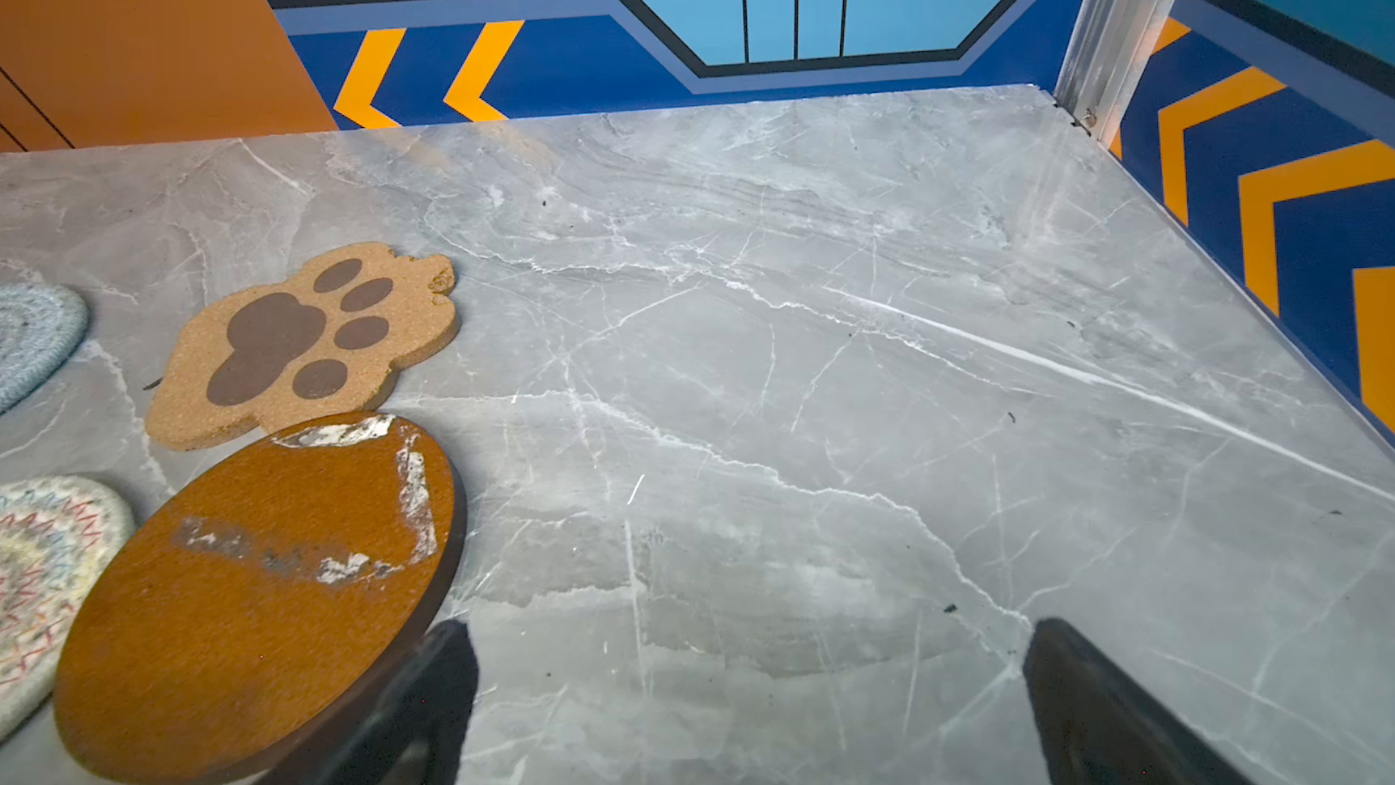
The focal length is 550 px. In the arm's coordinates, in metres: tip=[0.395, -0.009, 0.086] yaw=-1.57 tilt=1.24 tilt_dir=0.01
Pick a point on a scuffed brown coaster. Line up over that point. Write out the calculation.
Scuffed brown coaster: at (283, 579)
Where the gripper would land: (762, 742)
Gap right in the image ~ -0.152 m
Gap up in the image ~ 0.041 m
Image right, in the arm's axes = (cos(yaw), sin(yaw)) = (cos(-1.57), sin(-1.57)) = (0.001, -1.000)
Image up, in the arm's axes = (-sin(yaw), cos(yaw)) = (1.000, 0.001)
Move = gap right * image right + gap up * image up = -0.152 * (0.001, -1.000) + 0.041 * (1.000, 0.001) = (0.041, 0.152) m
New position = tip + move = (0.395, -0.009) + (0.041, 0.152) = (0.436, 0.143) m
Distance to move = sqrt(0.041**2 + 0.152**2) = 0.157 m
Lined up before the move (within 0.02 m)? 0.157 >= 0.02, so no
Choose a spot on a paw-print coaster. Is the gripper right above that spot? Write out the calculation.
Paw-print coaster: at (294, 353)
Where the gripper would land: (762, 742)
Gap right in the image ~ -0.208 m
Gap up in the image ~ 0.137 m
Image right, in the arm's axes = (cos(yaw), sin(yaw)) = (cos(-1.57), sin(-1.57)) = (0.001, -1.000)
Image up, in the arm's axes = (-sin(yaw), cos(yaw)) = (1.000, 0.001)
Move = gap right * image right + gap up * image up = -0.208 * (0.001, -1.000) + 0.137 * (1.000, 0.001) = (0.137, 0.208) m
New position = tip + move = (0.395, -0.009) + (0.137, 0.208) = (0.532, 0.199) m
Distance to move = sqrt(0.137**2 + 0.208**2) = 0.249 m
Lined up (within 0.02 m)? 0.249 >= 0.02, so no
